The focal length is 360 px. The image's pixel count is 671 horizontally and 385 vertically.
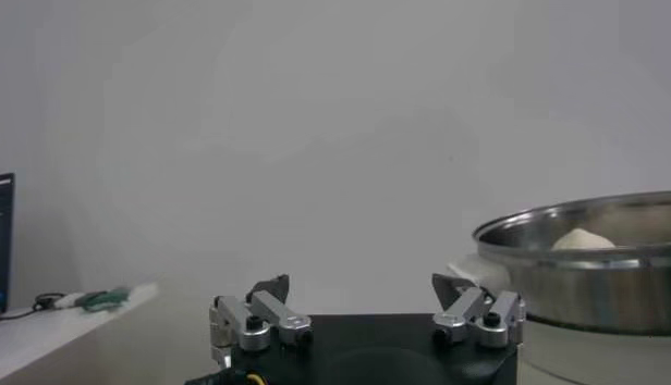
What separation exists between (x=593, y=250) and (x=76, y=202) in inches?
34.35

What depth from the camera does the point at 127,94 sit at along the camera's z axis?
72.4 cm

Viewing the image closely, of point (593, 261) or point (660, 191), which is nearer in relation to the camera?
point (593, 261)

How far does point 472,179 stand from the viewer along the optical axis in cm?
68.6

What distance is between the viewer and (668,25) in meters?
0.647

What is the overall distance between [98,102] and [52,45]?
0.147 m

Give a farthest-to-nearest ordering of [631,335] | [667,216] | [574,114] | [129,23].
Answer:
[129,23]
[574,114]
[667,216]
[631,335]

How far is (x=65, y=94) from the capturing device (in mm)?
732

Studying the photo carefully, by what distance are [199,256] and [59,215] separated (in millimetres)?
307

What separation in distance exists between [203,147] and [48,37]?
384mm

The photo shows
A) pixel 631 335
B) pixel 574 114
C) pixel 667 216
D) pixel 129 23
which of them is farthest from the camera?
pixel 129 23

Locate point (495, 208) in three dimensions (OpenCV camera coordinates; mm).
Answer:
(310, 31, 686)

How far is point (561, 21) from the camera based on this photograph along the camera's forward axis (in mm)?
664

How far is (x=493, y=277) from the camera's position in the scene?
370mm

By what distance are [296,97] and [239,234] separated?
0.295m

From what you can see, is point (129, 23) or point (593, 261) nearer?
point (593, 261)

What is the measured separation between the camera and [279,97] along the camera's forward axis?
0.705 m

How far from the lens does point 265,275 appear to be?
0.721 metres

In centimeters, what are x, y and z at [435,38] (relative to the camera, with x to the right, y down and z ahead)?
(19.1, -29.4, 68.1)

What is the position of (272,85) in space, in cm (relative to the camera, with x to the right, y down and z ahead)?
(-12.2, -20.9, 70.5)

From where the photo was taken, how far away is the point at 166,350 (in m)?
0.743

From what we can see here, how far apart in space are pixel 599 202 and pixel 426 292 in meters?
0.336

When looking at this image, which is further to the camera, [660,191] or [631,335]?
[660,191]
